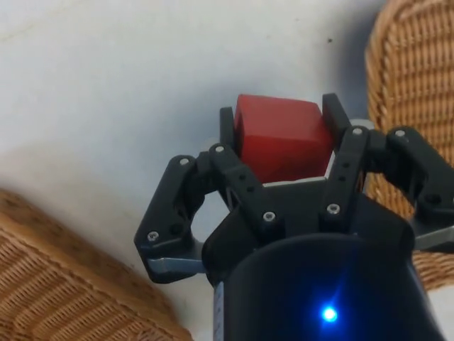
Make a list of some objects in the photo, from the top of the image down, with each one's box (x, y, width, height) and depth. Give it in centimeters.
brown wicker basket: [366, 0, 88, 290]; 32.4 cm
brown wicker basket: [0, 191, 192, 150]; 44.4 cm

